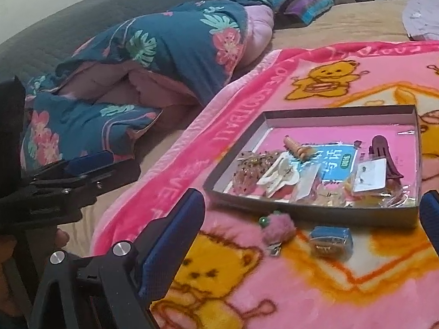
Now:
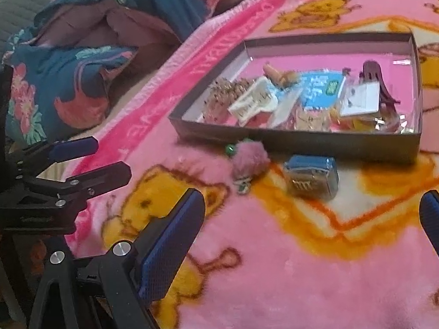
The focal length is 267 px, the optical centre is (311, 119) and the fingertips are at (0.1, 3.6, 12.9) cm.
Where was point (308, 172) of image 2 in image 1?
[329, 240]
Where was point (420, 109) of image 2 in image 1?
[421, 178]
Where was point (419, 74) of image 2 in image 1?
[421, 144]
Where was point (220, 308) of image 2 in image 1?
out of view
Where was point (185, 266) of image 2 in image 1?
[227, 313]
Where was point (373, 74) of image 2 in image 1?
[381, 148]
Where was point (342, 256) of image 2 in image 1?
[356, 303]
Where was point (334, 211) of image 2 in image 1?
[349, 269]
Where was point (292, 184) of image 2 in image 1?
[315, 248]
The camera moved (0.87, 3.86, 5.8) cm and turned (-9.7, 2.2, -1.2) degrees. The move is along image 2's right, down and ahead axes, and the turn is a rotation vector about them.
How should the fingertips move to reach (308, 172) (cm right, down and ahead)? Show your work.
Match in image 1: (329, 240)
Lens distortion: too large to triangulate
Estimated depth ≈ 22.6 cm
Right of the camera = (x − centre x) × depth / focal length = (308 − 311) × 22.6 / 267 = -0.3 cm
Down from the camera = (y − centre y) × depth / focal length = (172 − 119) × 22.6 / 267 = 4.5 cm
Offset = (right, down, depth) − fingertips = (-0.3, 4.5, 22.6) − (0.1, 3.6, 12.9) = (-0.4, 0.9, 9.7) cm
Between the fingers? no
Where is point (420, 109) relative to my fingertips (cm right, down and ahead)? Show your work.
Match in image 1: (421, 178)
Lens distortion: too large to triangulate
Estimated depth ≈ 24.3 cm
Right of the camera ≈ 10.6 cm
Down from the camera ≈ -1.0 cm
Offset = (right, down, depth) − fingertips = (10.6, -1.0, 24.3) − (0.1, 3.6, 12.9) = (10.5, -4.6, 11.4) cm
Between the fingers? no
